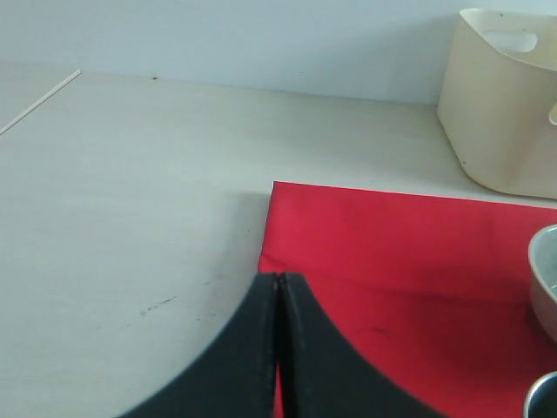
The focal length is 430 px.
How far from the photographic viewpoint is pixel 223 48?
648mm

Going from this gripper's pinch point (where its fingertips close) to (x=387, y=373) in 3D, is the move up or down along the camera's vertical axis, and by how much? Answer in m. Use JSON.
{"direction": "down", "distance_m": 0.088}

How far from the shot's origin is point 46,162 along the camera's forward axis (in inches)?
18.66

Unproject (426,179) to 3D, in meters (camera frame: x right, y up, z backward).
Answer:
(0.170, 0.011, -0.491)

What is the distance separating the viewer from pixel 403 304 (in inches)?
12.90

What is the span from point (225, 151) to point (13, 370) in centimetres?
30.7

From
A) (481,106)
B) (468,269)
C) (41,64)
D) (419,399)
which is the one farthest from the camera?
(41,64)

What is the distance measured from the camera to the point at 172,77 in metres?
0.683

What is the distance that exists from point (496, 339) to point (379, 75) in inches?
17.43

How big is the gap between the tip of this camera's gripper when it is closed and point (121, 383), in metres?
0.204

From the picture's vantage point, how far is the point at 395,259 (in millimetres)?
363

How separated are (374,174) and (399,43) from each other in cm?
24.0

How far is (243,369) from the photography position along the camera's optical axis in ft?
0.233

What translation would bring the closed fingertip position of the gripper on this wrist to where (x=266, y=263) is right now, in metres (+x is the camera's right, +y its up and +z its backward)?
(-0.010, -0.029, -0.232)

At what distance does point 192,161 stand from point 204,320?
0.731ft

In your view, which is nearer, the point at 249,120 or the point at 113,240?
the point at 113,240

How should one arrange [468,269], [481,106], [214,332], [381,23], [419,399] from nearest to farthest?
[419,399]
[214,332]
[468,269]
[481,106]
[381,23]

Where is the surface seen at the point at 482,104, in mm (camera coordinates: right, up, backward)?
(221, 91, -465)

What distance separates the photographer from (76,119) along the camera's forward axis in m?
0.559

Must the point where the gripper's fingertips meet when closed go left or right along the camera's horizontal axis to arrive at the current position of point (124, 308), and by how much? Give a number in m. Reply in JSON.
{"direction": "left", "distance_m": 0.114}

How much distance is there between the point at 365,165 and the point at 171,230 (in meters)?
0.243

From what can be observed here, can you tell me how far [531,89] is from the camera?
40.5cm

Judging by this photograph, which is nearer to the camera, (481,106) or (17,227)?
(17,227)

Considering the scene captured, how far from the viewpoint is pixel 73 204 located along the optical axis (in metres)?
0.417

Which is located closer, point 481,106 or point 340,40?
point 481,106

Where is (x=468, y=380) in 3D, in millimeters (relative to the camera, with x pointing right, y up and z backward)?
(124, -123, -281)

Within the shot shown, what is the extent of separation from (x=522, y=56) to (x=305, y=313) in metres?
0.650
